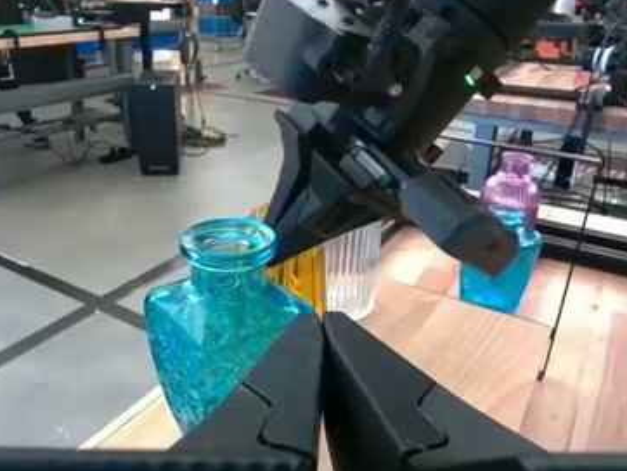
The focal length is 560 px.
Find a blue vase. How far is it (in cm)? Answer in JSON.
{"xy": [222, 314], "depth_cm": 25.1}
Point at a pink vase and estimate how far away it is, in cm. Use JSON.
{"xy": [510, 193], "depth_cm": 56.0}
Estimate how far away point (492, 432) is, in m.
0.06
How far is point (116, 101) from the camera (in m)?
4.36
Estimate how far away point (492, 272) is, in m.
0.24
